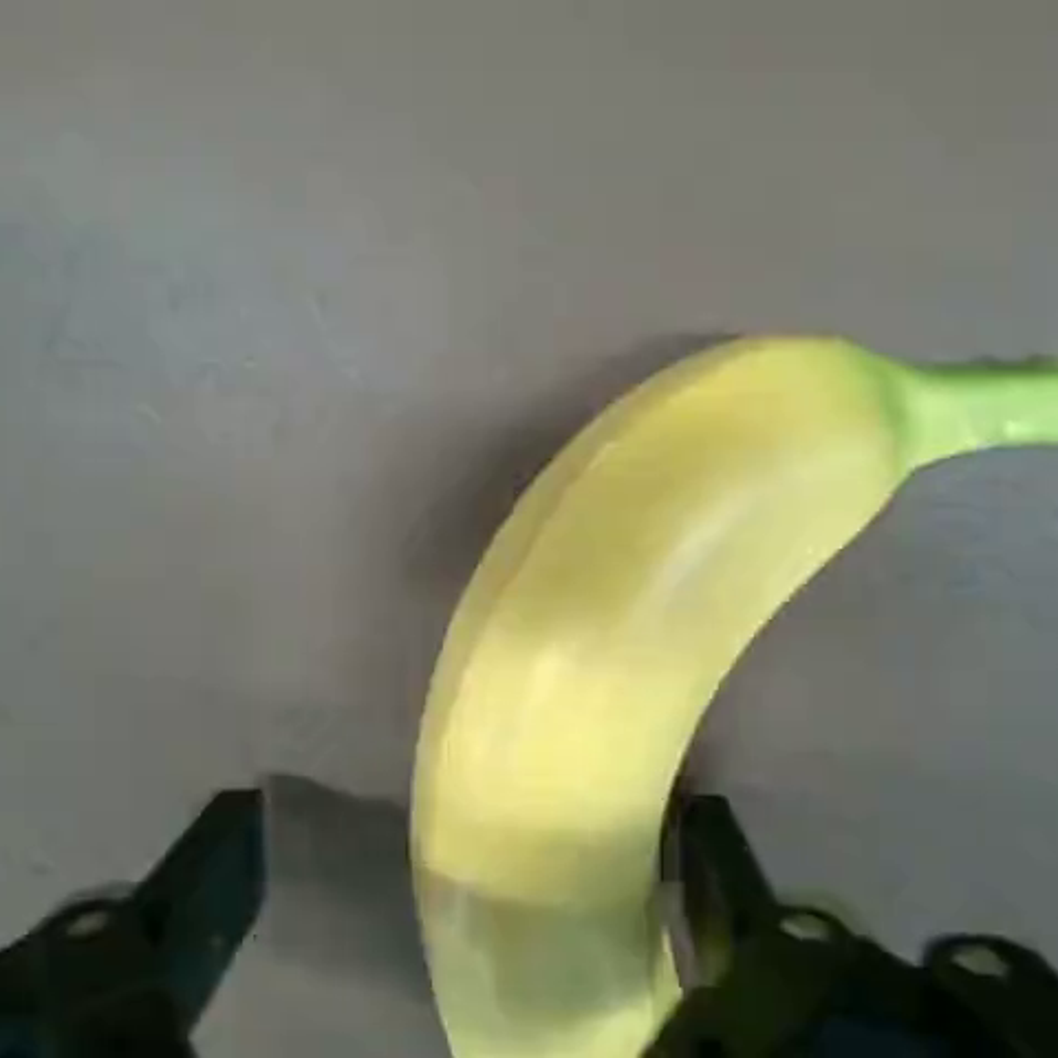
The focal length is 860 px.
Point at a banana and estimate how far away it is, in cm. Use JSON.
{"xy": [717, 486], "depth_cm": 11.6}
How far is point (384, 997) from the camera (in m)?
0.16
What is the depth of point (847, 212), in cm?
13.9
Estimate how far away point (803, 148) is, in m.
0.14
